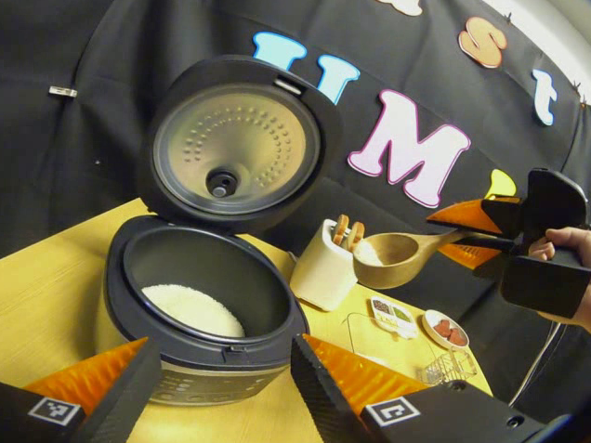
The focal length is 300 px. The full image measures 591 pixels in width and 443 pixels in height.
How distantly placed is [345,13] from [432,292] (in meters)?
1.131

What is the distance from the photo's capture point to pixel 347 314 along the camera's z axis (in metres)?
0.681

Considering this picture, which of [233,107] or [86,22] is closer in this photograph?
[233,107]

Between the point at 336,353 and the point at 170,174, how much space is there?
303 millimetres

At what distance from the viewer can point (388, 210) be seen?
917mm

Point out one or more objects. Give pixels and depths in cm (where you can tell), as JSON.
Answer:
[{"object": "white toaster", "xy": [325, 274], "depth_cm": 62.0}, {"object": "wooden table", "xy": [5, 302], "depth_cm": 22.2}, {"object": "wooden spoon", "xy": [393, 257]}]

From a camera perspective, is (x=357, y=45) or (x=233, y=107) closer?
(x=233, y=107)

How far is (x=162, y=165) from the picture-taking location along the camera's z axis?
317 millimetres

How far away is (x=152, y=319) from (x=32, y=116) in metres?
0.792

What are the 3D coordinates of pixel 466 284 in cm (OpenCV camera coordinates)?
(70.2, 28.7, 103.1)

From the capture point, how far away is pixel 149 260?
1.085 feet

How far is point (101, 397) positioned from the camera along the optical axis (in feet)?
0.228

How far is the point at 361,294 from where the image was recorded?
82.7 cm

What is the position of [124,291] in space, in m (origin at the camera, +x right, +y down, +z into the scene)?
(-0.144, 0.072, 0.221)

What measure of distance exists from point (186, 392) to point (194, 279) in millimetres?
209

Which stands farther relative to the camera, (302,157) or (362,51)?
(362,51)

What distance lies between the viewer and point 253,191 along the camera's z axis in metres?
0.396

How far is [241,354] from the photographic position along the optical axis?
0.234 m
